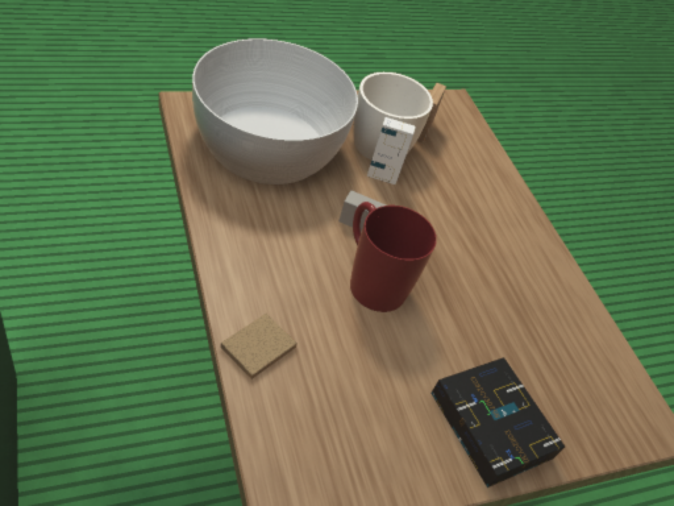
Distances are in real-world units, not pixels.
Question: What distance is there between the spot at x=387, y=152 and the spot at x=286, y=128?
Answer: 17.2 centimeters

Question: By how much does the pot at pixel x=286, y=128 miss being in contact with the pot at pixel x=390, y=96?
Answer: 1.1 centimeters

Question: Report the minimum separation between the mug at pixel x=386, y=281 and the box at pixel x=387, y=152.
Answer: 14.3 centimeters

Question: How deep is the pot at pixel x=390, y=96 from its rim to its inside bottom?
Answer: 9.1 centimeters

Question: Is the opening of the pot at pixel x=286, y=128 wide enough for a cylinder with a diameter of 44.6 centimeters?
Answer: no

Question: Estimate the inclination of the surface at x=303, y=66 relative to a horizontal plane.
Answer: 85°

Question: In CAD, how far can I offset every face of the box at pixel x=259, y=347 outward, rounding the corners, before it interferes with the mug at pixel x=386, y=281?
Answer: 10.8 centimeters

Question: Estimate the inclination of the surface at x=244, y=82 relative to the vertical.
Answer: 20°

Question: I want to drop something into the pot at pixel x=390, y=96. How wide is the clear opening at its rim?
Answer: 10.2 centimeters

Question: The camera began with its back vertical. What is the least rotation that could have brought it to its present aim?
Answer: 47°

